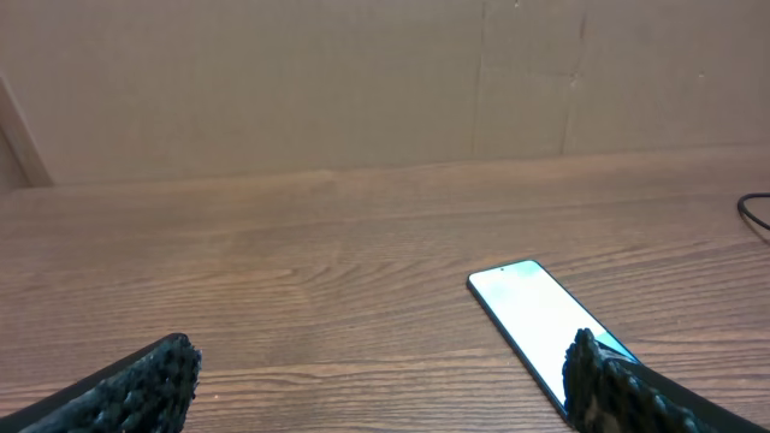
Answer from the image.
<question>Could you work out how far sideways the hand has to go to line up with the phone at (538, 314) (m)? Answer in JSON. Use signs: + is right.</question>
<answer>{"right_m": 0.126}</answer>
